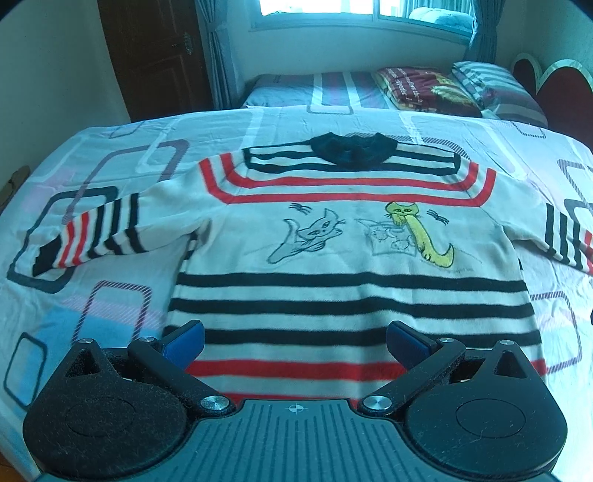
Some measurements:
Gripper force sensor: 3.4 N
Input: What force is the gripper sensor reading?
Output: 3.4 N
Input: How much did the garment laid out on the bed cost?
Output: I can't tell its price from the photo.
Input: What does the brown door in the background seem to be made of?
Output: Wood
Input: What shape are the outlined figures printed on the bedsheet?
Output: They are rectangles with rounded corners.
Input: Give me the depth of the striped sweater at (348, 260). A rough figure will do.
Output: It's 310 millimeters away.
